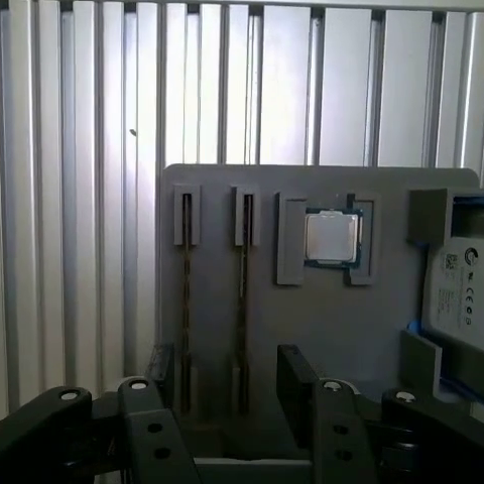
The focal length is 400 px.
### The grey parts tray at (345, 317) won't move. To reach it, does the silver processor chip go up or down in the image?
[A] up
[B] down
B

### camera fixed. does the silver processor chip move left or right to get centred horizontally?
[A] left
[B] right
A

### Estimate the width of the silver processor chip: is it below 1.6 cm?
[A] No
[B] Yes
A

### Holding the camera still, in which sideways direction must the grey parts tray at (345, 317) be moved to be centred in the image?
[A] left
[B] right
A

